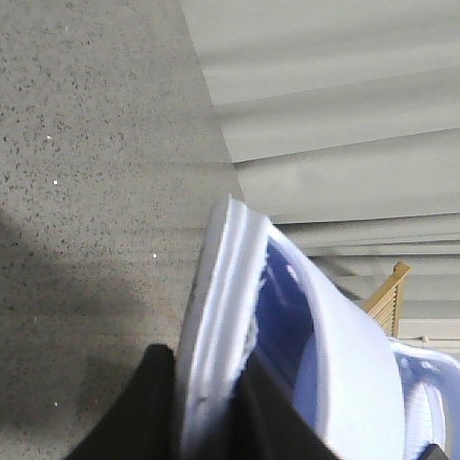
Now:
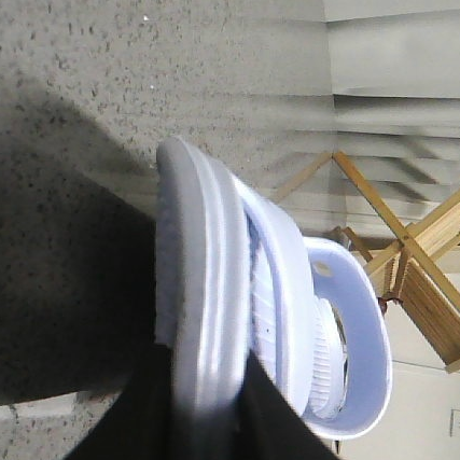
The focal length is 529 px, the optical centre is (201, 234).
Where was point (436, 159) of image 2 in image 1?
[355, 276]
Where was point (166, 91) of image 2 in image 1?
[68, 186]
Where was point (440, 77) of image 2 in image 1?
[336, 202]
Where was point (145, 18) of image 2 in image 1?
[49, 137]
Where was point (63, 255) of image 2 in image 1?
out of view
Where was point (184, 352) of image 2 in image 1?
moved
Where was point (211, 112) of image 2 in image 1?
[113, 210]
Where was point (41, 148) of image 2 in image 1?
out of view
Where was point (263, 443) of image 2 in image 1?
on the gripper
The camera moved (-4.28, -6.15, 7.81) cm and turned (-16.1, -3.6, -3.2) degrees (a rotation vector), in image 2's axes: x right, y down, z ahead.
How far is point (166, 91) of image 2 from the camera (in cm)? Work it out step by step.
In image 1: (68, 186)
Lens distortion: small
With the camera's turn undone = (68, 186) rotated by (16.1, 3.6, 3.2) degrees = (102, 23)
Disparity in y = 23 - 91 = -68 px
Pixels from centre = 23 - 234 = -211 px
Depth = (focal length * move down - pixels from centre * move ahead) / disparity = (529 * (-6.15) - (-211) * 7.81) / (-68) = (-3253.35 - (-1647.91)) / (-68) = -1605.44 / (-68) = 23.6 cm
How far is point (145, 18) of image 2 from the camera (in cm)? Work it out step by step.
In image 1: (49, 137)
Lens distortion: small
With the camera's turn undone = (49, 137) rotated by (16.1, 3.6, 3.2) degrees = (82, -35)
Disparity in x = 82 - 145 = -63 px
Pixels from centre = 82 - 201 = -119 px
Depth = (focal length * move right - pixels from centre * move ahead) / disparity = (529 * (-4.28) - (-119) * 7.81) / (-63) = (-2264.12 - (-929.39)) / (-63) = -1334.73 / (-63) = 21.2 cm
